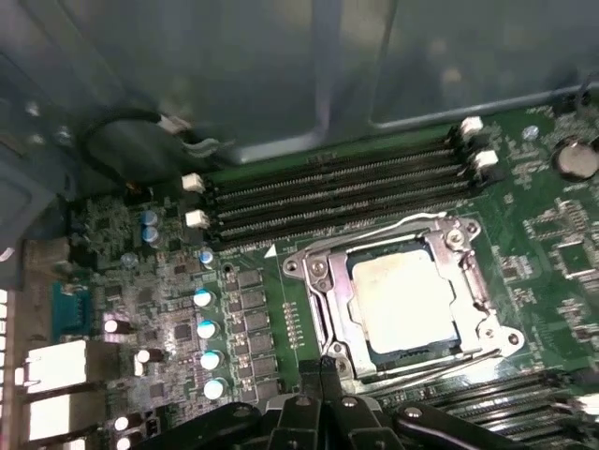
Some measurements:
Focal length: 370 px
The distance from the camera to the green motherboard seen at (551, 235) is 187 millimeters.
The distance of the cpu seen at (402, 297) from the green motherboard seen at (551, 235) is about 87 millimeters.
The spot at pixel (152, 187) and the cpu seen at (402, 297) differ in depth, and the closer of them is the cpu seen at (402, 297).
